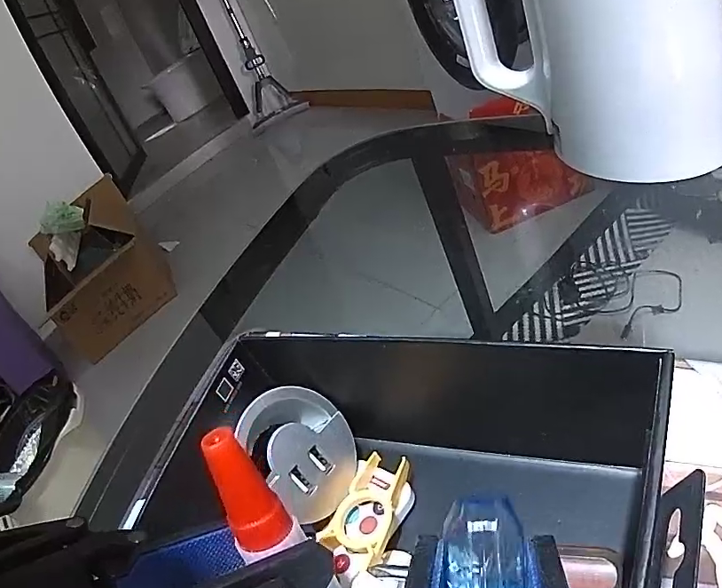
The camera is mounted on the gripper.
The spot at pixel column 537, row 186 appears at a camera distance of 382 mm.
The z-distance from the camera to the spot at pixel column 563, row 432 is 189 mm.
The 3D distance between the spot at pixel column 483, row 433 and the spot at pixel column 211, row 92 comes to 3570 mm.
The camera is separated from the spot at pixel column 211, row 92 by 3321 mm.
Measured from the camera, the farther of the spot at pixel column 483, row 433 and the spot at pixel column 436, row 98 is the spot at pixel column 436, row 98.
Looking at the spot at pixel column 719, row 456 and the spot at pixel column 467, row 520, the camera sits closer to the spot at pixel column 467, row 520.
